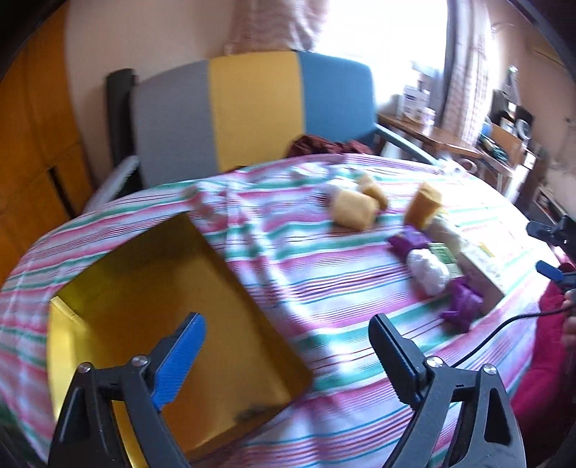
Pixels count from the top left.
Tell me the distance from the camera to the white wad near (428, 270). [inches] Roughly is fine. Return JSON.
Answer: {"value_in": 10}
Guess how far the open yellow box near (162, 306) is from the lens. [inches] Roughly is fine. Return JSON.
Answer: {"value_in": 10}
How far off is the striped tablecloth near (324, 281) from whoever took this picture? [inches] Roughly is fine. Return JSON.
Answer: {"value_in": 11}
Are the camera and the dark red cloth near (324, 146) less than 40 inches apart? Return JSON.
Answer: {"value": true}
